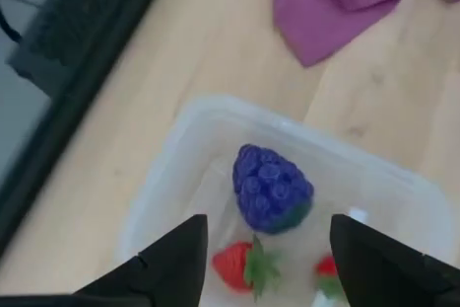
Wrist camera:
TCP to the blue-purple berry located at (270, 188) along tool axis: 78 mm
